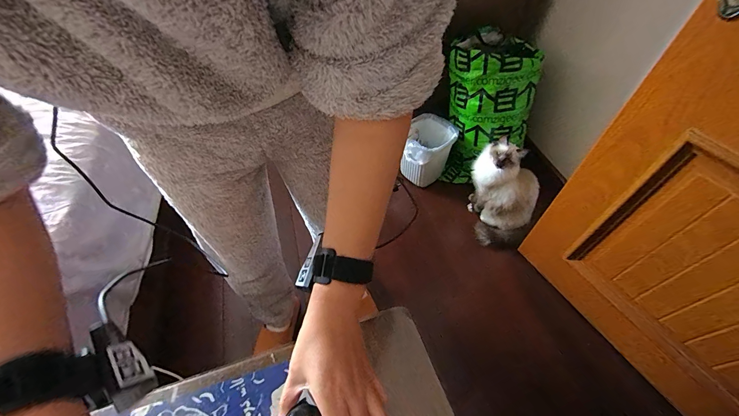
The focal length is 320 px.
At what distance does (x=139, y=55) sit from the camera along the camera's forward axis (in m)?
0.185

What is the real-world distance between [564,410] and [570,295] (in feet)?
1.144

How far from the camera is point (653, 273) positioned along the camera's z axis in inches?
32.55

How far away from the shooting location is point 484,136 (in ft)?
4.010

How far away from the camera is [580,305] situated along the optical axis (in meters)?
1.039

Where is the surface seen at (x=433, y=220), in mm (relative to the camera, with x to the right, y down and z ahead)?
(266, 50, 1311)

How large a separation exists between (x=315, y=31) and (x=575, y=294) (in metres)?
1.162

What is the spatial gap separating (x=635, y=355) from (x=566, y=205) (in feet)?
1.550

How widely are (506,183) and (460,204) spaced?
0.815ft

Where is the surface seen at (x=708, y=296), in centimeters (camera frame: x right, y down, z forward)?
(78.7, 20.5, 73.5)

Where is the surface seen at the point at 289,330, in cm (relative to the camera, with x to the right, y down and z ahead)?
(-25.4, 38.6, 99.9)

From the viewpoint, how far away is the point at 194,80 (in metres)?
0.218

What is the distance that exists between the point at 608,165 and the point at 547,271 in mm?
425

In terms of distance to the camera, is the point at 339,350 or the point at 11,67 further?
the point at 339,350

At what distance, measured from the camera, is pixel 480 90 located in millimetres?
1135

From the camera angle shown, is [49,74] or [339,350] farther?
[339,350]

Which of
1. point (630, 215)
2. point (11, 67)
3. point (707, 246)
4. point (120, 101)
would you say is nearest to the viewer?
point (11, 67)

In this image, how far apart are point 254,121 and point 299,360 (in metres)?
0.338

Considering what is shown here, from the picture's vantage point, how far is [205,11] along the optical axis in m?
0.161

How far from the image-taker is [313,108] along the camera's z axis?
0.483 m

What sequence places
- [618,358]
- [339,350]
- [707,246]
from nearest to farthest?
[339,350] < [707,246] < [618,358]

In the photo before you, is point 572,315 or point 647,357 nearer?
point 647,357

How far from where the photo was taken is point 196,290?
39.91 inches
